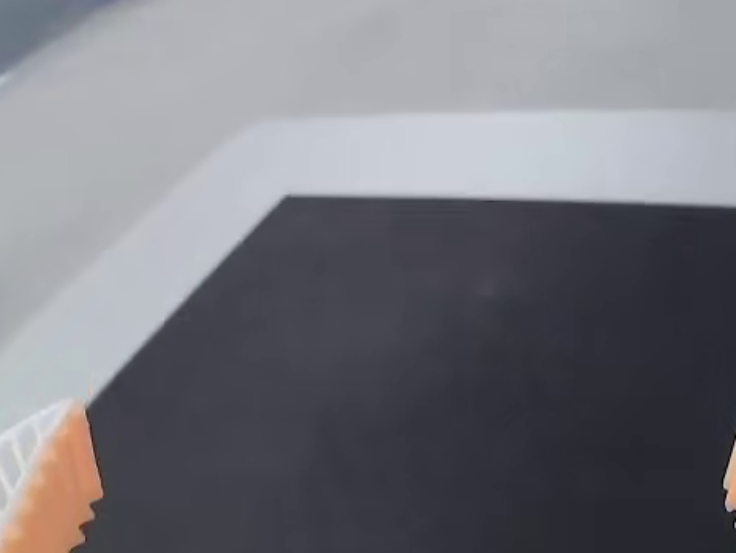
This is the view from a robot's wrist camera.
Camera-to-point at <330, 84> range?
A: 5.0 feet
B: 18.2 feet
C: 9.5 feet
D: 34.8 feet

A

Now determine: the point at <220, 264> or the point at <417, 109>, which is farther from the camera?
A: the point at <417, 109>
B: the point at <220, 264>

A

Tell me how far into the scene the point at <521, 291> sits, measured from the camera.
A: 5.5 feet
B: 2.7 feet
C: 23.1 feet
D: 11.3 feet

B

how far away is the point at <56, 150> from the camera in this shot
A: 5.5 feet
B: 11.6 feet
C: 2.6 feet
D: 24.4 feet

A

